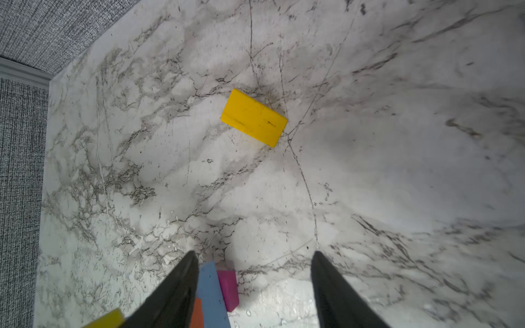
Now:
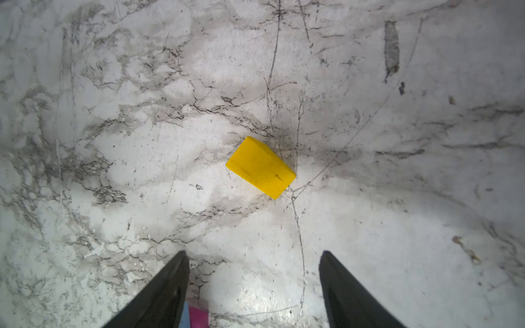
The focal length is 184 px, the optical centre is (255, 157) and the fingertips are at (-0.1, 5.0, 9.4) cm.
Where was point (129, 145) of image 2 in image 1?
[151, 147]
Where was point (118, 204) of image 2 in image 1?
[149, 198]
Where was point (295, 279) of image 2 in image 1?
[305, 214]
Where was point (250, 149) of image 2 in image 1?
[239, 100]
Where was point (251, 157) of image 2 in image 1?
[241, 108]
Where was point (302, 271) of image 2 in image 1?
[311, 204]
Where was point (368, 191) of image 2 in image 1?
[354, 109]
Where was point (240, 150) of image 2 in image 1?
[229, 102]
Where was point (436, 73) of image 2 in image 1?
out of view
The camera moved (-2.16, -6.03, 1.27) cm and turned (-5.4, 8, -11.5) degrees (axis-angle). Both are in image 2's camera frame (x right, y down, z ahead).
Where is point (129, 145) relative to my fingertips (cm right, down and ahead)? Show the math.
Match in image 1: (151, 147)
Lens distortion: small
Without the rotation = (151, 147) rotated by (5.4, -8, 11.5) degrees = (119, 102)
Disparity in y = 102 - 145 = -43 px
Pixels from centre = 102 - 157 = -55 px
Depth = (focal length * move down - pixels from centre * move ahead) / disparity = (184 * (-6.03) - (-55) * 1.27) / (-43) = (-1109.52 - (-69.85)) / (-43) = -1039.67 / (-43) = 24.2 cm
Right of the camera = (x - centre x) * depth / focal length = (129 - 255) * 24.2 / 184 = -16.6 cm
Down from the camera = (y - centre y) * depth / focal length = (145 - 157) * 24.2 / 184 = -1.6 cm
From the fingertips = (right, down, depth) - fingertips = (-16.6, -1.6, 24.2) - (-0.1, 5.0, 9.4) = (-16.5, -6.6, 14.8) cm
Would the fingertips close on that exact spot? no
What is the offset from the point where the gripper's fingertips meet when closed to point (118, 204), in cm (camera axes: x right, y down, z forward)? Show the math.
Match in image 1: (149, 198)
Lens distortion: small
Without the rotation = (149, 198) rotated by (5.4, -8, 11.5) degrees = (108, 157)
Disparity in y = 157 - 204 = -47 px
Pixels from centre = 157 - 157 = 0 px
Depth = (focal length * move down - pixels from centre * move ahead) / disparity = (184 * (-6.03) - 0 * 1.27) / (-47) = (-1109.52 - 0) / (-47) = -1109.52 / (-47) = 23.6 cm
Right of the camera ~ -17.5 cm
Down from the camera ~ 5.6 cm
From the fingertips = (right, down, depth) - fingertips = (-17.5, 5.6, 23.6) - (-0.1, 5.0, 9.4) = (-17.4, 0.6, 14.2) cm
Would the fingertips close on that exact spot? no
